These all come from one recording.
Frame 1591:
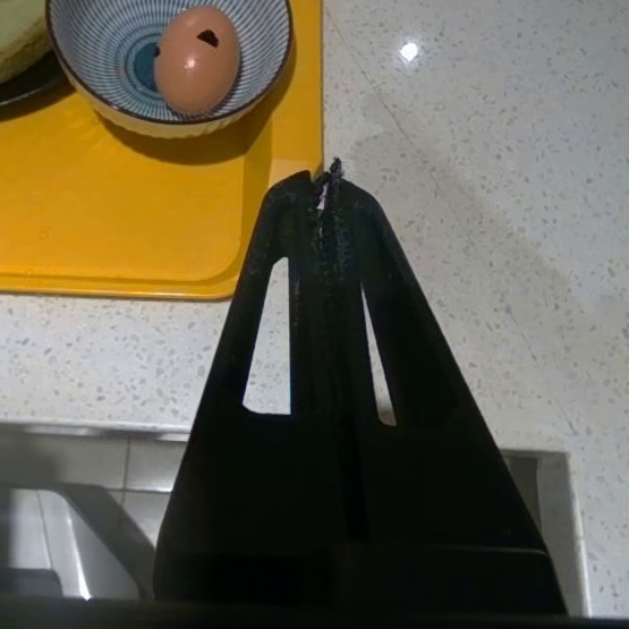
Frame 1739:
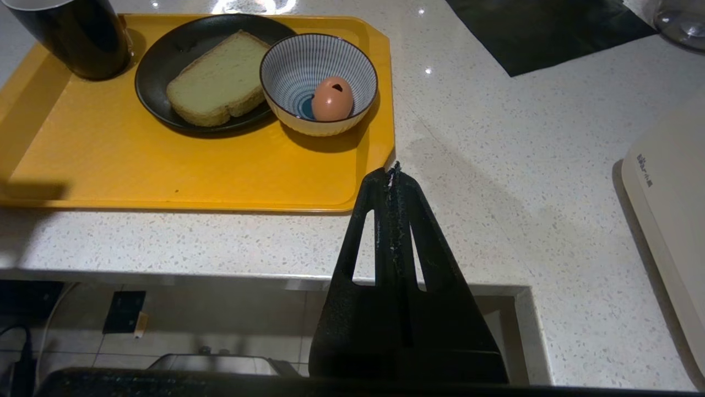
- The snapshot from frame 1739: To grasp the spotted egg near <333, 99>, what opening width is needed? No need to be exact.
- 4cm
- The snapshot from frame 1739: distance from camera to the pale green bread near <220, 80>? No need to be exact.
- 40cm
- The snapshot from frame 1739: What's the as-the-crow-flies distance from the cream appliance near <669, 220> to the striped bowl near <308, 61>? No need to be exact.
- 36cm
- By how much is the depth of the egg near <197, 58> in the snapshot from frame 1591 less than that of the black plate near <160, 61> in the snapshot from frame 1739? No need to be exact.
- 9cm
